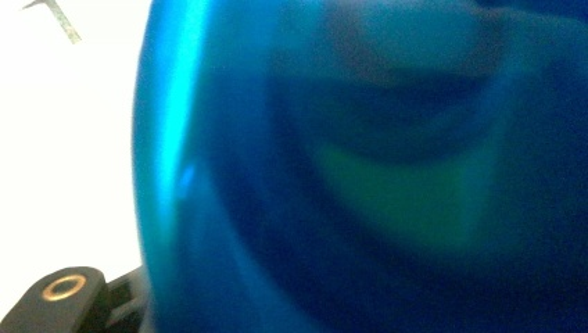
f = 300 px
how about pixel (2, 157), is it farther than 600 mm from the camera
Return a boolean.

False

